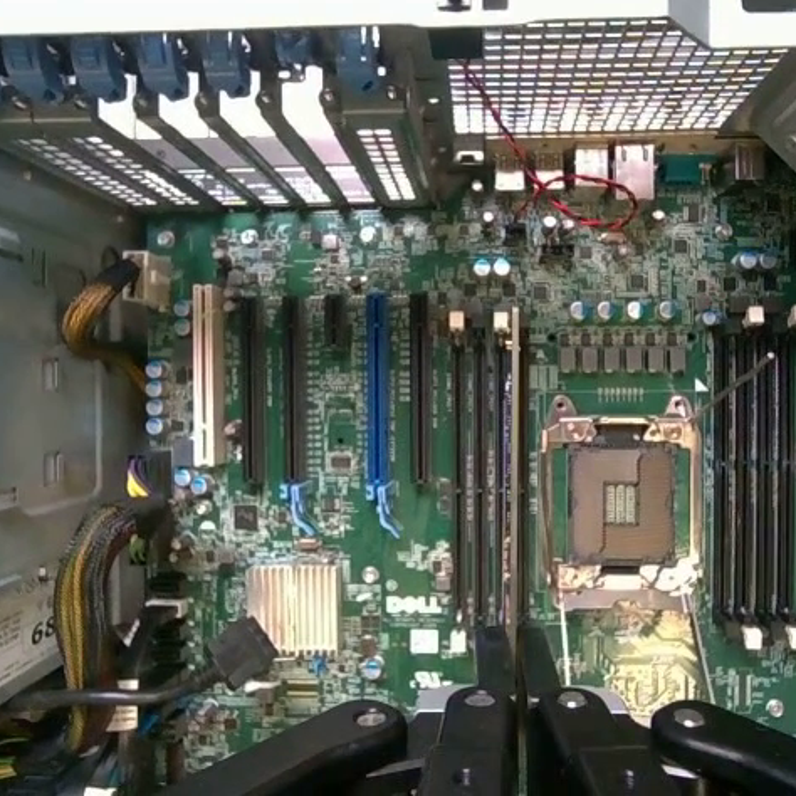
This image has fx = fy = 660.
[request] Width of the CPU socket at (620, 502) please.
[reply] 77 millimeters
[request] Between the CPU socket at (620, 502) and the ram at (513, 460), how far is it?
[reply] 55 millimeters
